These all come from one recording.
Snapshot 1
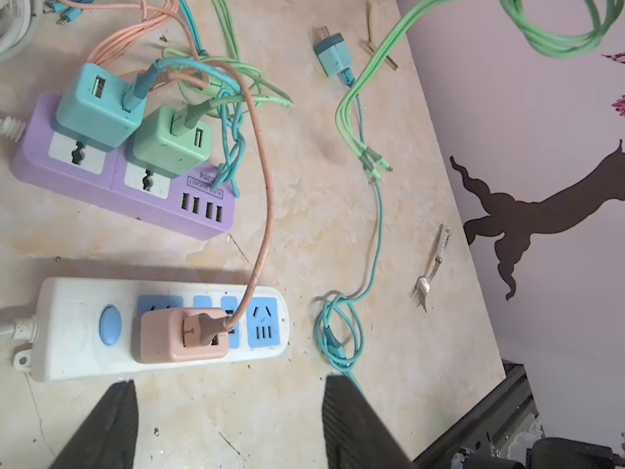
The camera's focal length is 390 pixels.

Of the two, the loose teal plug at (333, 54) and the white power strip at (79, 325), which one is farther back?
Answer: The loose teal plug.
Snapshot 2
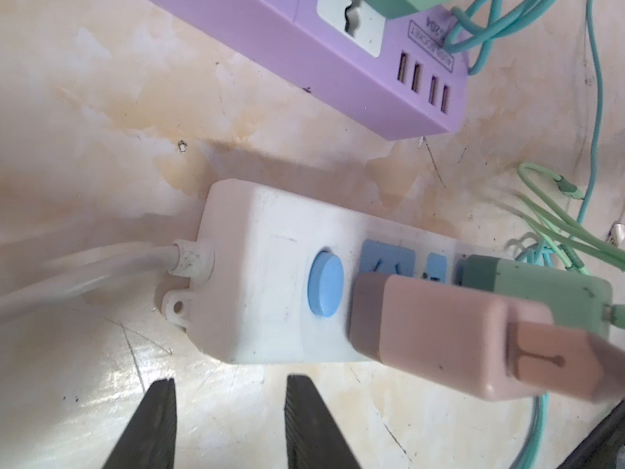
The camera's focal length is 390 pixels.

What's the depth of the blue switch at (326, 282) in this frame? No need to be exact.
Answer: 134 mm.
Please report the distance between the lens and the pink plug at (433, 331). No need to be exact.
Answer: 125 mm.
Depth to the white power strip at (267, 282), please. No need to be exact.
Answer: 120 mm.
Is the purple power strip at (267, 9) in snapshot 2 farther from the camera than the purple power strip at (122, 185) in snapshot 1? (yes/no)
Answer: No.
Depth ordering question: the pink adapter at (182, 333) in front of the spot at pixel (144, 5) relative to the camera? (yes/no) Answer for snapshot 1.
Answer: Yes.
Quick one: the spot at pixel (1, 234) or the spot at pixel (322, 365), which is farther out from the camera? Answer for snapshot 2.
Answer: The spot at pixel (322, 365).
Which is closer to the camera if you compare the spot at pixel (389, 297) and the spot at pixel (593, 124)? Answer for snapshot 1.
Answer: The spot at pixel (389, 297).
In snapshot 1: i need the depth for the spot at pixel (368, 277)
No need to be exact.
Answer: 498 mm.
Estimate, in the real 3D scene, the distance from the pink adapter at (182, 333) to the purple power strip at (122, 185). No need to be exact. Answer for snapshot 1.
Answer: 101 mm.
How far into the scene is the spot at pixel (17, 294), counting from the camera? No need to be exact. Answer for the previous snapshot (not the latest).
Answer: 206 mm.
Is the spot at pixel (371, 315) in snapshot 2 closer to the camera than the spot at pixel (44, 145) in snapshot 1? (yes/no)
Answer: Yes.
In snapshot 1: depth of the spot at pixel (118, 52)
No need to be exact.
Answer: 268 mm.
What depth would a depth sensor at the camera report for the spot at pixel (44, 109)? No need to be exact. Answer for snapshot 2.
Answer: 95 mm.
